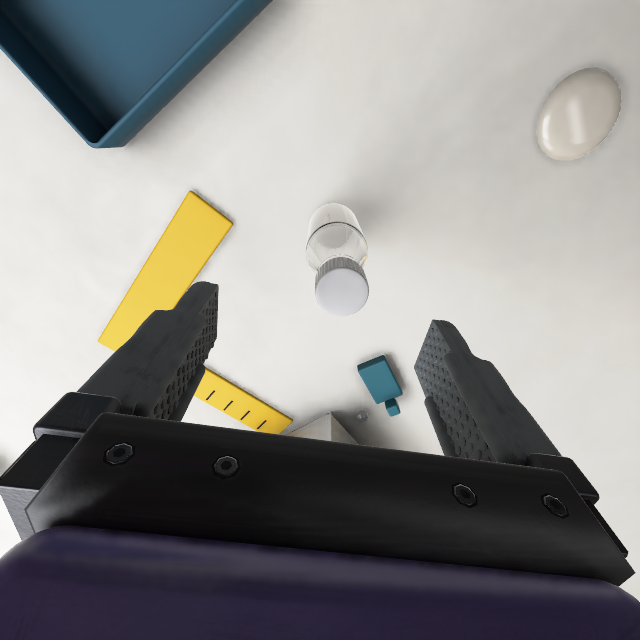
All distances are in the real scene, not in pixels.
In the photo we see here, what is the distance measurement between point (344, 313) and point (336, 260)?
2.6cm

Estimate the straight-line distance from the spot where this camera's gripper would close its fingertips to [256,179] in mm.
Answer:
158

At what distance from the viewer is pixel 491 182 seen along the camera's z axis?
256 mm

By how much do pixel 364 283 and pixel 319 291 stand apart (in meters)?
0.021

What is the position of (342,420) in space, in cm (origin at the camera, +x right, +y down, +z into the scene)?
(2.5, 11.3, 37.5)

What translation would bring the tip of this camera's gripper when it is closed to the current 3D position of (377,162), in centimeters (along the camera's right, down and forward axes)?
(4.2, -12.1, 9.6)

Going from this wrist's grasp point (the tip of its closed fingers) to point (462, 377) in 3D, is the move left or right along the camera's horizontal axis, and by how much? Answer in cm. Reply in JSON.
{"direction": "right", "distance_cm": 4.8}

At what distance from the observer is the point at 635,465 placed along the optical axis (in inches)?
16.17

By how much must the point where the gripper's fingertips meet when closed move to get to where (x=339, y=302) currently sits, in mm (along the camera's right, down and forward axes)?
(8, -12, 7)

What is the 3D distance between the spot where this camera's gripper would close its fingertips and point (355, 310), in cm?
2.0

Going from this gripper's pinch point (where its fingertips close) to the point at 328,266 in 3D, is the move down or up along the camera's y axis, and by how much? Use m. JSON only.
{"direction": "up", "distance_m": 0.029}

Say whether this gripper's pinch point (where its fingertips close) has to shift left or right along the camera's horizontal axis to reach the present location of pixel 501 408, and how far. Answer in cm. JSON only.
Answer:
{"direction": "right", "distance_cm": 5.3}

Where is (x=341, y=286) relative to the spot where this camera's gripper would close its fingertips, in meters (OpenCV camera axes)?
(0.009, -0.020, 0.003)

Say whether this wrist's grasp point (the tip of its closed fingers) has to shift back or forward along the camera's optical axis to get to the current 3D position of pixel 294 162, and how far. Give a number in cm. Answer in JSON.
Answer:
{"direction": "forward", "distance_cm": 9.6}

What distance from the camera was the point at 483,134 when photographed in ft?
0.788

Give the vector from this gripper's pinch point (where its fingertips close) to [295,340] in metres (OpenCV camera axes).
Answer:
(-0.025, 0.016, 0.171)

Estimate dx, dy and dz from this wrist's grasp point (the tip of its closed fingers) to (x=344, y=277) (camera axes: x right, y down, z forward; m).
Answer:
(0.010, -0.023, 0.001)

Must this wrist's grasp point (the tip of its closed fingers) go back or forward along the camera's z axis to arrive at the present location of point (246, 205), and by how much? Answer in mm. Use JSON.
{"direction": "forward", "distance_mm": 111}

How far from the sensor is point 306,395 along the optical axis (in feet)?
1.174
